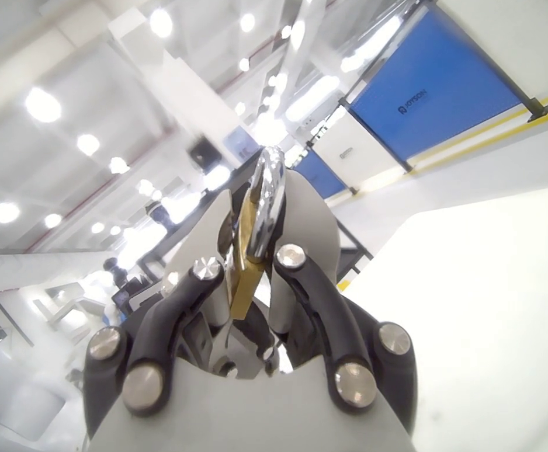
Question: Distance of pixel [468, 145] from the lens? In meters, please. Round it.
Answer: 2.4

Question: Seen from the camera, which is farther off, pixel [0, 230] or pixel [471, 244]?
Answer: pixel [0, 230]

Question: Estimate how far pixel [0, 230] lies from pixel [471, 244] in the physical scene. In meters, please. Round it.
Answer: 5.2

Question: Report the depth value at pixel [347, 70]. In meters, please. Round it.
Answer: 5.1

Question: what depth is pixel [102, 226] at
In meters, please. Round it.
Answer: 5.4

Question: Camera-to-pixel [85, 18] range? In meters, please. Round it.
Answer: 2.1

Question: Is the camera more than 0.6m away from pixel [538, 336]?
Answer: no

